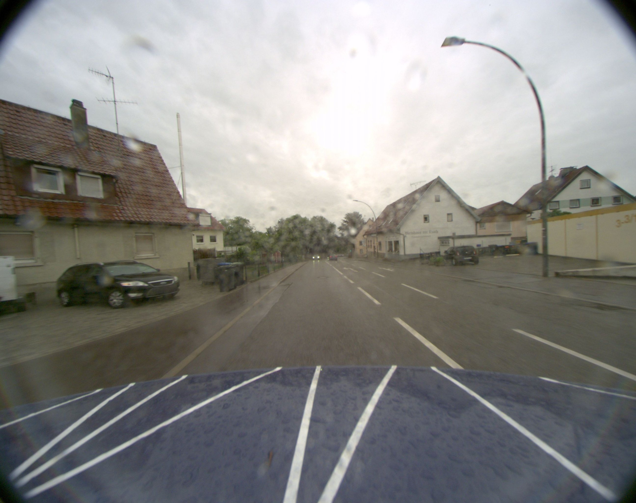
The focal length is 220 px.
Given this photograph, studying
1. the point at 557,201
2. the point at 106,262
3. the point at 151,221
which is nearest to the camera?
the point at 106,262

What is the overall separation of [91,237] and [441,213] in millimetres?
32521

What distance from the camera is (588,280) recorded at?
8.46 m

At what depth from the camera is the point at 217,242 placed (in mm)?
33980

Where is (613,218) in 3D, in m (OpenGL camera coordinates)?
(15.50, 1.88, -11.76)

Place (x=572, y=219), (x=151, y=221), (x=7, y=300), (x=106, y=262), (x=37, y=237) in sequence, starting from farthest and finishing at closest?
(x=572, y=219), (x=151, y=221), (x=106, y=262), (x=37, y=237), (x=7, y=300)

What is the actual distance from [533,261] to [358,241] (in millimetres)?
48997

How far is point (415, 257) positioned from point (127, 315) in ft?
95.1

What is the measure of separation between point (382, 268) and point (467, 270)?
7.77 metres

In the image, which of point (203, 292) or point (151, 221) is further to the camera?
point (151, 221)

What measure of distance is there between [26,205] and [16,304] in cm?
478

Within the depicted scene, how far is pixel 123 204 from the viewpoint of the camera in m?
11.8

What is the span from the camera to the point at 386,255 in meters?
36.1

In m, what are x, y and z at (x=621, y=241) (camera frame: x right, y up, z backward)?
(15.34, 0.65, -11.35)

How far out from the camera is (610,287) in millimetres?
7256

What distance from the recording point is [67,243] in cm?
963

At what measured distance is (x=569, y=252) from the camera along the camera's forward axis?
50.6 feet

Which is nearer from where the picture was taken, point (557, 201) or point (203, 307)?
point (203, 307)

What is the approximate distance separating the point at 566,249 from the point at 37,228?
96.5 ft

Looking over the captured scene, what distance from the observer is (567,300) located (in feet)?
21.6

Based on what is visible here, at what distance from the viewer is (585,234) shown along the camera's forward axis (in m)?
13.9

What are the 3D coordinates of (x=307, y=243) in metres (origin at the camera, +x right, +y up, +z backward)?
(-4.23, 3.83, -79.94)

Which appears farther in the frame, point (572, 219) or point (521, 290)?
point (572, 219)
